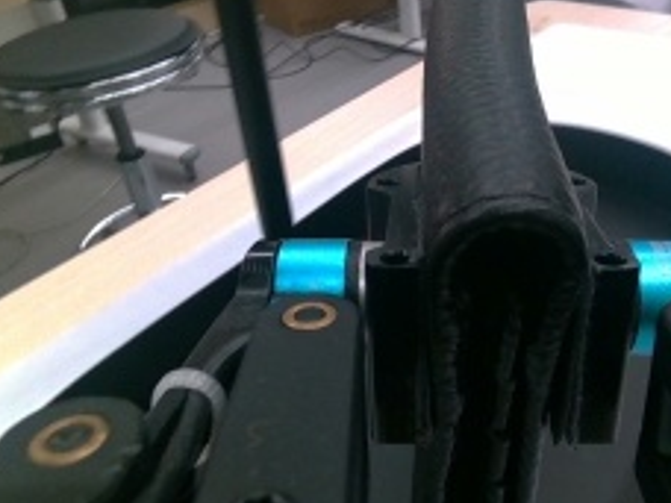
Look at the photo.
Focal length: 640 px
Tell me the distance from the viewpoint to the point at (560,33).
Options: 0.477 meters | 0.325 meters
0.477 meters

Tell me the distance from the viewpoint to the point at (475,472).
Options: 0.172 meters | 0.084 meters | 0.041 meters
0.084 meters

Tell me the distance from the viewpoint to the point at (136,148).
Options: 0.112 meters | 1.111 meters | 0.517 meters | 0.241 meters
1.111 meters

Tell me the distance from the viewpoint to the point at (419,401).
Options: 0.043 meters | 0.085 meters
0.085 meters

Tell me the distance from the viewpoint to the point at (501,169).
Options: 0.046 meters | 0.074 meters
0.074 meters

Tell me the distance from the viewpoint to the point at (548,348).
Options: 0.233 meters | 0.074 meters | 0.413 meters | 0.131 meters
0.074 meters

